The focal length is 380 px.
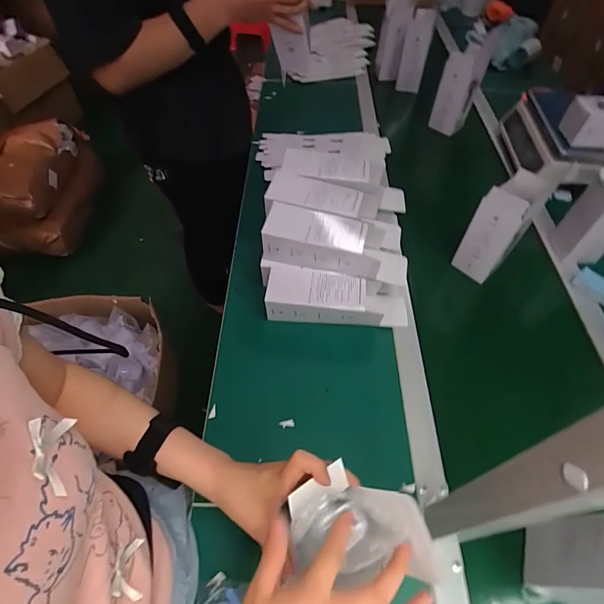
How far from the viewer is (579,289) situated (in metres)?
0.723

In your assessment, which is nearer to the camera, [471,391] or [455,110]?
[455,110]

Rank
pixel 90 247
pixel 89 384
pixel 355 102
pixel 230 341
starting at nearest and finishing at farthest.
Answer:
pixel 89 384, pixel 230 341, pixel 355 102, pixel 90 247

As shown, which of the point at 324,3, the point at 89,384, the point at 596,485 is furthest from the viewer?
the point at 324,3

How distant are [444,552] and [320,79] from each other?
4.243 feet

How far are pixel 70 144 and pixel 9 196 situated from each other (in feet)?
1.264

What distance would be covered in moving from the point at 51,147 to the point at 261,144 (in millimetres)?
1267

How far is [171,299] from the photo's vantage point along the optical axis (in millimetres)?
1850

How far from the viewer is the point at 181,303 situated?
185.6 centimetres

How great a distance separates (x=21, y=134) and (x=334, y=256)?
177.6cm

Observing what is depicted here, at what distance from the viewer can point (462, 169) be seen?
3.551 ft

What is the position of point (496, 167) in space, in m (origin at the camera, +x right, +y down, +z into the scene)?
(0.531, -0.367, 1.049)

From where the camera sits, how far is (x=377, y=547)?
0.296 m

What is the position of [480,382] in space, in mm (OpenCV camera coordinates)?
(505, 228, 1087)

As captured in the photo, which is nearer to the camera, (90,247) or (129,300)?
(129,300)

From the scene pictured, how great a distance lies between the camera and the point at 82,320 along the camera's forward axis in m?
1.079

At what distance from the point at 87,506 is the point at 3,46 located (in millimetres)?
2564

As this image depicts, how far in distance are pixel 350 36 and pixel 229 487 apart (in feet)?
5.070

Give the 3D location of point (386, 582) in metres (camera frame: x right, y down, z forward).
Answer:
(0.061, 0.201, 0.275)

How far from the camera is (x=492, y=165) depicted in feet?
3.442

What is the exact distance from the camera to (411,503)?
0.967ft

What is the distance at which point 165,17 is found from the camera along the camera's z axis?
63.6 centimetres

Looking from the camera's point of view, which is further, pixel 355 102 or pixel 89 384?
pixel 355 102
